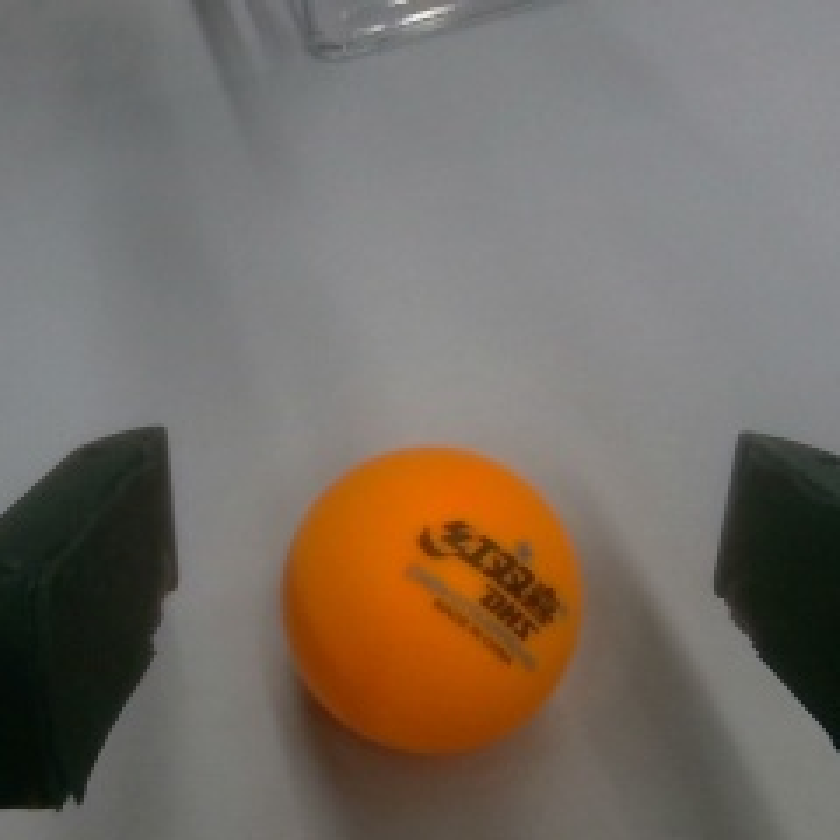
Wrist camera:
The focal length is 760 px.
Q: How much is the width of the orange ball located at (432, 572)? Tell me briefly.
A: The orange ball located at (432, 572): about 3.6 centimeters.
